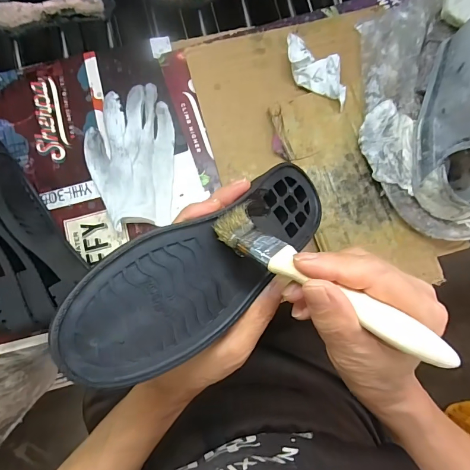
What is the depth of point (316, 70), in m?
0.400
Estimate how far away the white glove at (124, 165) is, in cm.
41.1
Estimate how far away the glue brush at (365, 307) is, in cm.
20.1
